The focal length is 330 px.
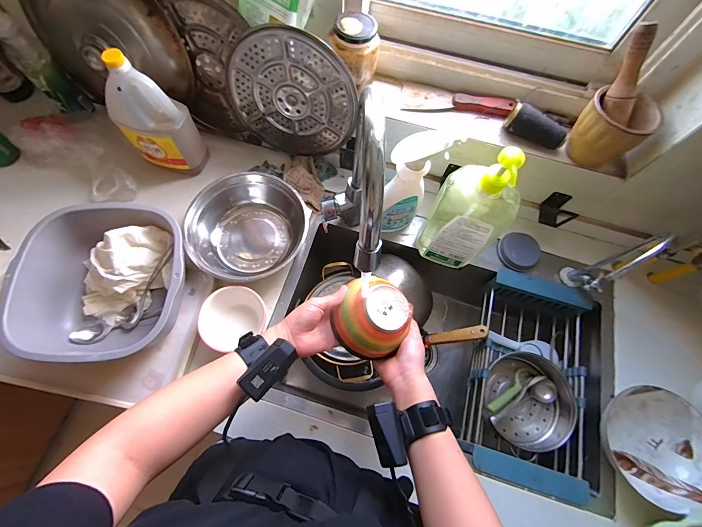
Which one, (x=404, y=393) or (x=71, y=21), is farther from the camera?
(x=71, y=21)

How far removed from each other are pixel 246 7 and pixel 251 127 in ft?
0.680

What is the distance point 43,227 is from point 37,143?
0.290 m

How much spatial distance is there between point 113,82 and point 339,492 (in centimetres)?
70.8

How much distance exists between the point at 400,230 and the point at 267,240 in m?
0.287

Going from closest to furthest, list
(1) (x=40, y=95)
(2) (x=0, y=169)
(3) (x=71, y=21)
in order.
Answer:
(3) (x=71, y=21) < (2) (x=0, y=169) < (1) (x=40, y=95)

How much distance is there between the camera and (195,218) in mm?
633

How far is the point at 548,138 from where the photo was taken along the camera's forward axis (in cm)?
57.7

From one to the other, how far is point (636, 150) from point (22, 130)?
46.84 inches

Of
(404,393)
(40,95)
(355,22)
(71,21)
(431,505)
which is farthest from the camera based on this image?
(40,95)

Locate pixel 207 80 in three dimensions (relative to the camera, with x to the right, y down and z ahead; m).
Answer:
(-0.291, -0.370, 0.657)

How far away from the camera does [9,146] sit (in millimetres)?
691

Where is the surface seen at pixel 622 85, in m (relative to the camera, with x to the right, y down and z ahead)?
(0.408, -0.268, 0.515)

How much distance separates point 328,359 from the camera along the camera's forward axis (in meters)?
0.660

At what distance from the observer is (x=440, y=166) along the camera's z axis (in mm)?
688

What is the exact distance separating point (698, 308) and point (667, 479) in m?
0.302

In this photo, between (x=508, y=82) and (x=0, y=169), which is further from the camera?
(x=0, y=169)

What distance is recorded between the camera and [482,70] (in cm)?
61.1

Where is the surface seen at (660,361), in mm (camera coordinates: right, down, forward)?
(601, 191, 665)

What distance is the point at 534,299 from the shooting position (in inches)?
28.51

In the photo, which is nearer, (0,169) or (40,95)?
(0,169)

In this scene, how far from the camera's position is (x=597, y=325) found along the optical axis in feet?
2.206

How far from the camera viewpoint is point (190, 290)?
611mm
